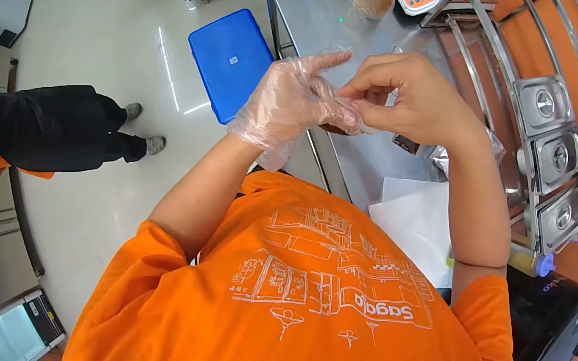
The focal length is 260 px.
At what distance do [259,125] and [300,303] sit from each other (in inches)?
7.03

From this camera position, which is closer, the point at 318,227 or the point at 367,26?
the point at 318,227

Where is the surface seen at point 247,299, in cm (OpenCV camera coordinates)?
(-3.5, 9.8, 19.7)

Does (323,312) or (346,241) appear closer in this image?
(323,312)

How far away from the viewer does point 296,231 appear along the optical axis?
33.9cm

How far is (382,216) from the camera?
0.55 m

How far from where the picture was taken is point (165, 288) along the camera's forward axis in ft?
0.62

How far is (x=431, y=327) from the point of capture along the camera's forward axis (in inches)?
8.56

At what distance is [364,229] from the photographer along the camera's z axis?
15.38 inches

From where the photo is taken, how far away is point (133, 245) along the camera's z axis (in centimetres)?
25.8

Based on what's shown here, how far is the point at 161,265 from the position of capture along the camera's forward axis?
215 mm

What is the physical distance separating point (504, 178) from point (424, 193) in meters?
0.29

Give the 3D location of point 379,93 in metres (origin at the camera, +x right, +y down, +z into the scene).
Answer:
(0.099, -0.096, 0.262)

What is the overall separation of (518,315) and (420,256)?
0.35 meters

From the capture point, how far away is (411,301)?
0.25m

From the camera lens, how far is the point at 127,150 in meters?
1.27

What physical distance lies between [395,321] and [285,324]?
0.12m

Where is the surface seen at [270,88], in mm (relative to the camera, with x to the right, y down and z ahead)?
(-19, -94, 254)

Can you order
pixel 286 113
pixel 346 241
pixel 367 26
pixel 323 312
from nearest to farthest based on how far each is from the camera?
pixel 323 312, pixel 286 113, pixel 346 241, pixel 367 26

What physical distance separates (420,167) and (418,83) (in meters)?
0.54

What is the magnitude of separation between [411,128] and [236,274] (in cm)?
20.6

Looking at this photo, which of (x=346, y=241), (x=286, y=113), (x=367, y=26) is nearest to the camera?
(x=286, y=113)

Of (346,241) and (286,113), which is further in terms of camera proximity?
(346,241)
